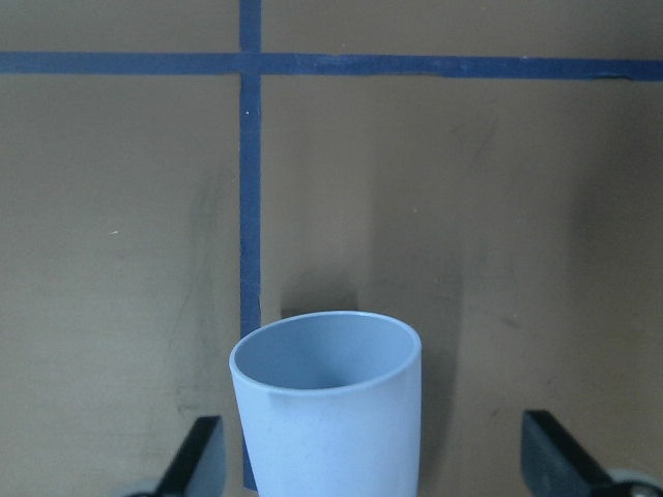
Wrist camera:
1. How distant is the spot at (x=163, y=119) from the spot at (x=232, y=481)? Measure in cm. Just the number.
18.5
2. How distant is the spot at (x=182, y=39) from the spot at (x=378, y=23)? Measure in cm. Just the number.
9.2
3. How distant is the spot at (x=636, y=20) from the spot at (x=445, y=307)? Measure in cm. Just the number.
16.2
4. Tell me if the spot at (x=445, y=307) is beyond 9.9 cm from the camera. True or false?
true
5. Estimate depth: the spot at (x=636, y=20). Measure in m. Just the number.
0.224
